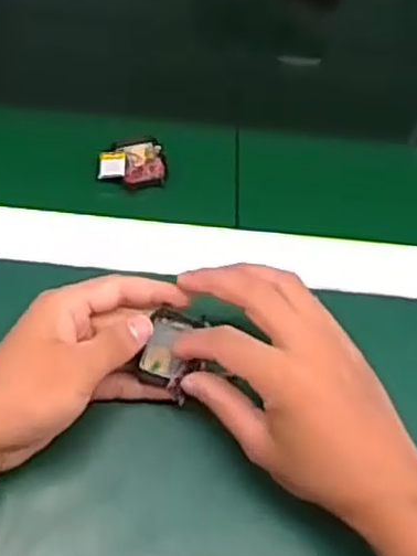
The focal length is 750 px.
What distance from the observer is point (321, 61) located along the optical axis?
1097 mm

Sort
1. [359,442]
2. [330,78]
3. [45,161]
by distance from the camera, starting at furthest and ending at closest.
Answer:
[330,78] > [45,161] > [359,442]

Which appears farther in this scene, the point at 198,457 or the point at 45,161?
the point at 45,161

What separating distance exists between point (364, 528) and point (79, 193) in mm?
286

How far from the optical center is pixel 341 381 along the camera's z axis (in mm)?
393

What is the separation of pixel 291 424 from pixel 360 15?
2.636 ft

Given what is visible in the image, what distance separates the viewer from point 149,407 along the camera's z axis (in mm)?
459

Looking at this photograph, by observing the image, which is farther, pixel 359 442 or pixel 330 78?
pixel 330 78

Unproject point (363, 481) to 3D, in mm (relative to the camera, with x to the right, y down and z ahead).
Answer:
(73, 95, 389)

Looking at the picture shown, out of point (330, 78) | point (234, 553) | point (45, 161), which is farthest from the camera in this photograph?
point (330, 78)

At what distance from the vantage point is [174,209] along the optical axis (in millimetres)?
544

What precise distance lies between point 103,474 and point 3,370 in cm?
9.1

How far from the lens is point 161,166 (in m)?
0.55

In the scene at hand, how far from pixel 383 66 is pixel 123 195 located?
2.152 feet

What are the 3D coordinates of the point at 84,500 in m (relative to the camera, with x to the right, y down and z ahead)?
(-0.070, 0.122, 0.438)

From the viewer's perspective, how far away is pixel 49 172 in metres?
0.54

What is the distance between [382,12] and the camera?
1.03 meters

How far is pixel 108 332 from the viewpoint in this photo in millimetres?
427

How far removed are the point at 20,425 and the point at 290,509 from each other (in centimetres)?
15.8

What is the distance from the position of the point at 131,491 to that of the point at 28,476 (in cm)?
6.0

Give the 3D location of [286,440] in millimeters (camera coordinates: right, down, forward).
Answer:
(38, 79, 398)

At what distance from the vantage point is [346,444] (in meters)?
0.39
